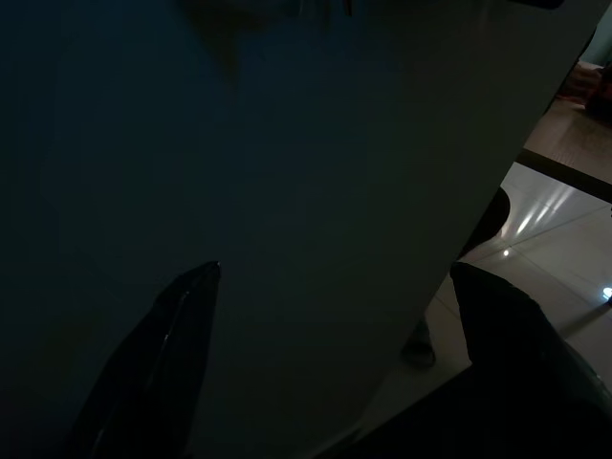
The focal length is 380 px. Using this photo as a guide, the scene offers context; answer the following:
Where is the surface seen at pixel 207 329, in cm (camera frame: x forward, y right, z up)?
(10.0, -2.6, -2.6)

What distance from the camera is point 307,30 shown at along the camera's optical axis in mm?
199

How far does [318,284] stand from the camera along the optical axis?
0.36 meters

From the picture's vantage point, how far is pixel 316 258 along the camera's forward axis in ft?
1.10

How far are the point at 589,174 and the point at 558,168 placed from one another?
3.3 centimetres

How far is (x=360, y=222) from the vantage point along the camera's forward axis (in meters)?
0.34

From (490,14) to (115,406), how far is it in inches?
12.35

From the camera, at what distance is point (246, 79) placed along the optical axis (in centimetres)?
20.0

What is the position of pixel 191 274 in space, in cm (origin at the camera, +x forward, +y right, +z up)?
(9.7, -2.9, -1.1)

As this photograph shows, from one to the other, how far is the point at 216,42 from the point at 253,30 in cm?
2.0

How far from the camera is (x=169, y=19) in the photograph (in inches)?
6.47

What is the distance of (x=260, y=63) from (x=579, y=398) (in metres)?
0.19

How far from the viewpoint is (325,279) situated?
365mm

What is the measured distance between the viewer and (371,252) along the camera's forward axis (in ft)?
1.25

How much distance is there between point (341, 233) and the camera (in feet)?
1.10

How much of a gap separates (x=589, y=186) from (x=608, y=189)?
0.02 m

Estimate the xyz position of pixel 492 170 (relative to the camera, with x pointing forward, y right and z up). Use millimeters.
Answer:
(409, 201, 65)
